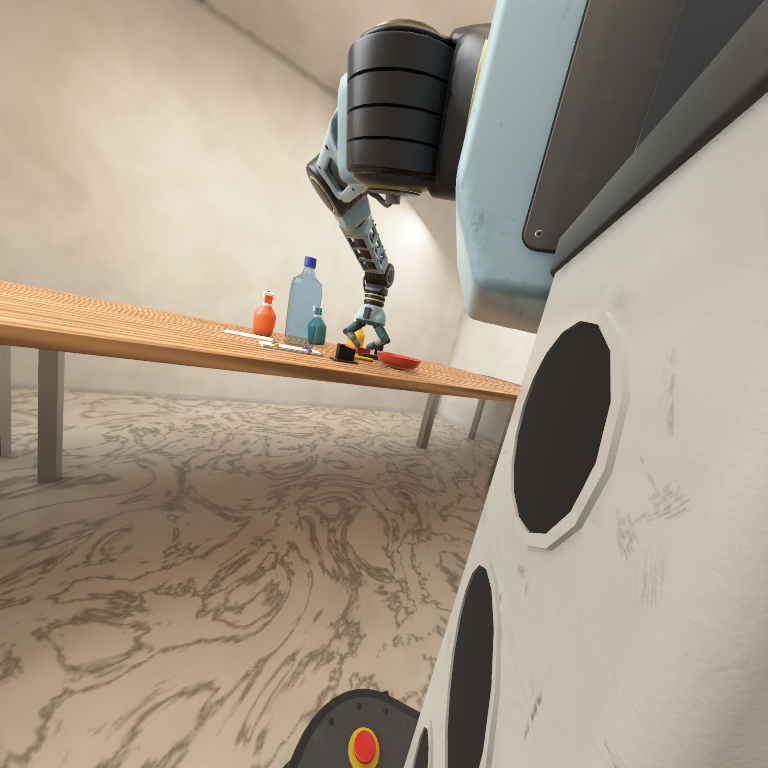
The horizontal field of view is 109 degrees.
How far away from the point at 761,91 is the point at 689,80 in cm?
7.2

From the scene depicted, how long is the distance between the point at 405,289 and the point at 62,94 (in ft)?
8.667

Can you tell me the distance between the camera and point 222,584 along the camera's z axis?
33.58 inches

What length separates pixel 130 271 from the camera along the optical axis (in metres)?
1.937

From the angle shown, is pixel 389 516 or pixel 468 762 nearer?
pixel 468 762

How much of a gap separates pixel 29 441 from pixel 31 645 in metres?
1.183

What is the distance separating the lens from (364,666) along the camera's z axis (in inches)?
28.53

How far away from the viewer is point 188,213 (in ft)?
6.583

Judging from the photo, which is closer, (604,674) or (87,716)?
(604,674)

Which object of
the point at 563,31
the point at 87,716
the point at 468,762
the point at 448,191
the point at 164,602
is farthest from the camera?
the point at 164,602

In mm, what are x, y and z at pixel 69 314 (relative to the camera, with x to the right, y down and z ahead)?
(-768, -170, 667)

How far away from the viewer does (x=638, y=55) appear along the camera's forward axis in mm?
119

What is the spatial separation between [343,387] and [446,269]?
183.3cm

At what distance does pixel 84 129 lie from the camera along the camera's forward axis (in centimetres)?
168.2

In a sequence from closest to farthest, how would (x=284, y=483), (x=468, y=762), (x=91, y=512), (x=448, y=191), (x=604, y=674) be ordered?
(x=604, y=674), (x=468, y=762), (x=448, y=191), (x=91, y=512), (x=284, y=483)

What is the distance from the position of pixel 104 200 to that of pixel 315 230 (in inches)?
54.89

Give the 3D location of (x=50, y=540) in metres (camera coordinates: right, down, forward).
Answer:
(-1.062, 0.499, 0.869)

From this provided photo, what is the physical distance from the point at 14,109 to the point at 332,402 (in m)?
2.717

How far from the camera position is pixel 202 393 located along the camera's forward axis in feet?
7.666

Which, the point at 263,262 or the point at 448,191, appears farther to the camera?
the point at 263,262

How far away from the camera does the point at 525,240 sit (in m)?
0.138

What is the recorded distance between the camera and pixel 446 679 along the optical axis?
0.376ft

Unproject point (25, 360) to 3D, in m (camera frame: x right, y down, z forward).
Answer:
(-2.370, -0.155, 1.804)
